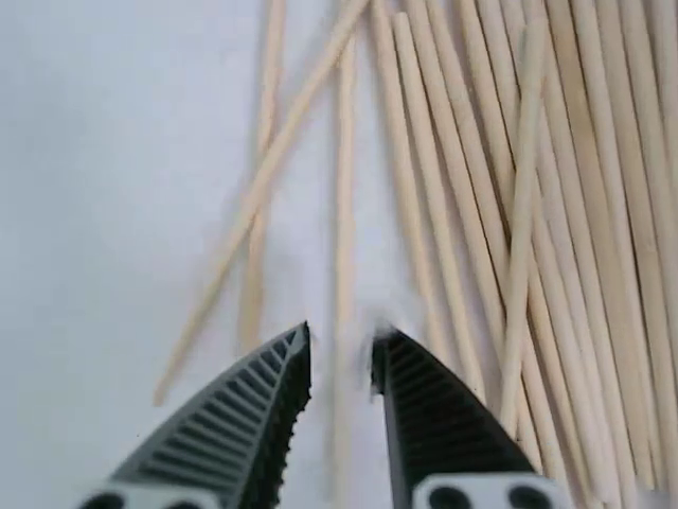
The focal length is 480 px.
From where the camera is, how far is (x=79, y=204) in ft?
0.546

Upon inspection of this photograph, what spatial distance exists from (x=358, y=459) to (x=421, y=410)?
89 mm

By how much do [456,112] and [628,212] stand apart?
0.059 metres

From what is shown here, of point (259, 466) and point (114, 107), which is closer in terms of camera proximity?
point (259, 466)

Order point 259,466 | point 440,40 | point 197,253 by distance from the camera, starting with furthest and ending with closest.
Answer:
point 197,253 > point 440,40 > point 259,466

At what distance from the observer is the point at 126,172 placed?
161 millimetres

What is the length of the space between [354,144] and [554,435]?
112mm

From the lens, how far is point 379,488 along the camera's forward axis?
0.580 ft

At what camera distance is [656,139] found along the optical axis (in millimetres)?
134

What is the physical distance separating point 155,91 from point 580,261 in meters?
0.142

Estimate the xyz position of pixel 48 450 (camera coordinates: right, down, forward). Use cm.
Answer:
(-11.7, 7.8, 19.2)

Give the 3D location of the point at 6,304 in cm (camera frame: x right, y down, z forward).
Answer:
(-12.5, 1.8, 18.0)

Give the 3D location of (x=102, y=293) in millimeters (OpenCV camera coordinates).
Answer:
(-85, 14, 173)

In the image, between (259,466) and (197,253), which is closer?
(259,466)

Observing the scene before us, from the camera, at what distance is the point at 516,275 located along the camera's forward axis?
144mm

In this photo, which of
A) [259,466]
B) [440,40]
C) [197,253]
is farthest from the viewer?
[197,253]

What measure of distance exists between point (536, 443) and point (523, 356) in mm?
30

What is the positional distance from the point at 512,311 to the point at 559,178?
42 mm

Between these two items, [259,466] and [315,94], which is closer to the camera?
[259,466]

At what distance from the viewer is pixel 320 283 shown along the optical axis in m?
0.161

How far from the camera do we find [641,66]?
5.08 inches

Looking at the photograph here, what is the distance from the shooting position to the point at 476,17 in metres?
0.134

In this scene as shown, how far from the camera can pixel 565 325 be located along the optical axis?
0.143m
